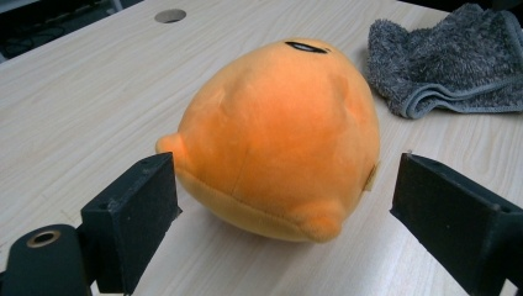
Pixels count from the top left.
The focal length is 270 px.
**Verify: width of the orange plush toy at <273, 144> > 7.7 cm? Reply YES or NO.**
YES.

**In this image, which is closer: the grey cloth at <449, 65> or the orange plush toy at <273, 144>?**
The orange plush toy sits closer.

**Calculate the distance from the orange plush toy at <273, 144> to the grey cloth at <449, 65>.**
About 9.6 in.

